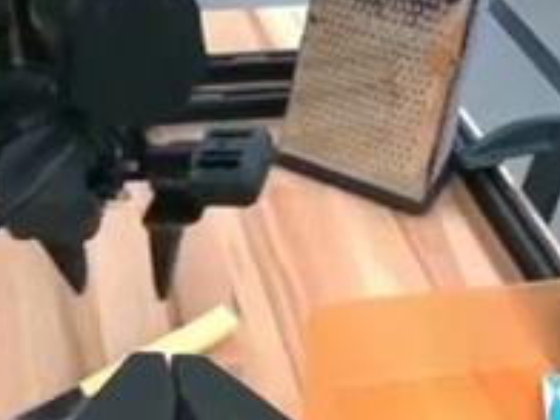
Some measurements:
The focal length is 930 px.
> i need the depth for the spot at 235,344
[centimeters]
60.1 centimeters
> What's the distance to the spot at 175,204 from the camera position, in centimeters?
47.9 centimeters
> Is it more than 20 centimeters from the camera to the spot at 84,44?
Yes
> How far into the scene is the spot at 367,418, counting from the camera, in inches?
22.4 inches
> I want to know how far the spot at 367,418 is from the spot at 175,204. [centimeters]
18.7 centimeters
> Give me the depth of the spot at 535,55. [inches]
106.0 inches
